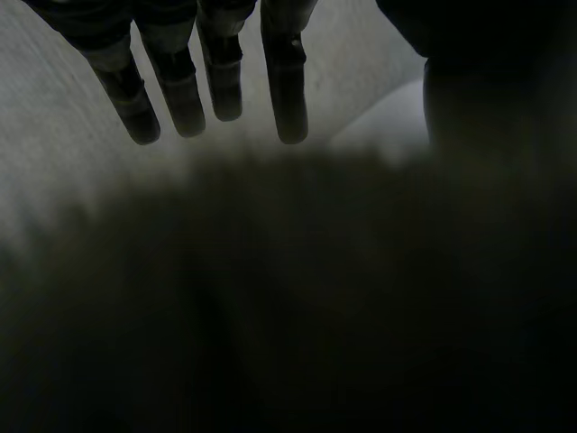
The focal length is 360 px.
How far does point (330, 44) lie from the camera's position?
0.743 metres

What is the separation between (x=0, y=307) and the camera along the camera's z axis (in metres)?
0.406

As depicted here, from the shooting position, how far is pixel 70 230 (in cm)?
45.1

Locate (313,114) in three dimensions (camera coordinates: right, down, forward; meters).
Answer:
(0.048, -0.212, 0.712)

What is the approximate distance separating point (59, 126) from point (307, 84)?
0.446 metres

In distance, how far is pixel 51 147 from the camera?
43.9cm

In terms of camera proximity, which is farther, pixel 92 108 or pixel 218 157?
pixel 218 157

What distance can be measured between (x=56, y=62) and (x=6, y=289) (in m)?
0.284

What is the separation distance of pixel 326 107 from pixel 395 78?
27.0cm

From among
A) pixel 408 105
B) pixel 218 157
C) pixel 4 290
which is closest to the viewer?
pixel 4 290

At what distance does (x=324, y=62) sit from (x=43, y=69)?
500 mm

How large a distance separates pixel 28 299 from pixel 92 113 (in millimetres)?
248

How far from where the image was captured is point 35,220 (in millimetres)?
429

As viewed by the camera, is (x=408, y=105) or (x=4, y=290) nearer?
(x=4, y=290)

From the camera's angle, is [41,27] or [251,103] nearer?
[41,27]

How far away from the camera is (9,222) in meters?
0.413

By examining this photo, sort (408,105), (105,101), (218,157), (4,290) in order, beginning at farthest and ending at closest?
(408,105) → (218,157) → (105,101) → (4,290)

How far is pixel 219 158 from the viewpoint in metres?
0.582

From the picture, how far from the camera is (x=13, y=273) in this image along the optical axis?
41.5 centimetres

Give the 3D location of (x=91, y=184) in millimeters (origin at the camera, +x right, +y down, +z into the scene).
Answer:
(-262, -47, 466)

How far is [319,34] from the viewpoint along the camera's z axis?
72.5 cm

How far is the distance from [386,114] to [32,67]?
56.4 centimetres

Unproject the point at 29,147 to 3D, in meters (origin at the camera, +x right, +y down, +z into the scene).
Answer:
(-0.315, -0.087, 0.425)
